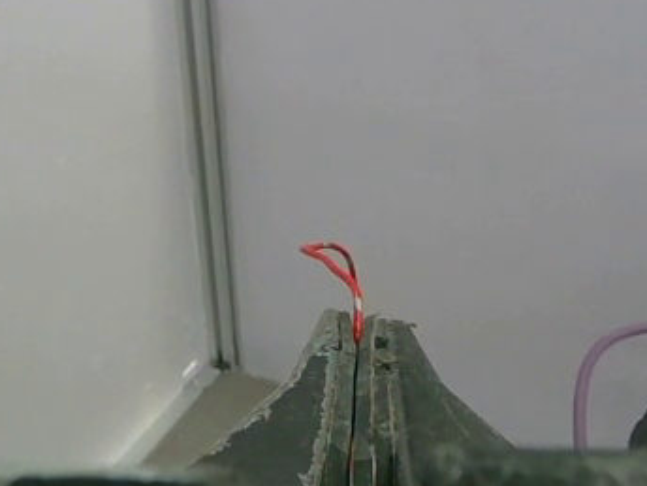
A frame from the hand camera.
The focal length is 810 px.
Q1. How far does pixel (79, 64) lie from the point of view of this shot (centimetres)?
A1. Around 70.9 centimetres.

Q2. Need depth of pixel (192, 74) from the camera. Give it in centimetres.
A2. 85.0 centimetres from the camera.

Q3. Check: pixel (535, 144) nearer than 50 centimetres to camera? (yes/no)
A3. No.

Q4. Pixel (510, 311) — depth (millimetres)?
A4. I'd say 835 millimetres.

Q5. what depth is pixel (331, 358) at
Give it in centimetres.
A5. Maybe 11.7 centimetres.

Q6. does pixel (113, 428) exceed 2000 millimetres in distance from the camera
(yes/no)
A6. No.

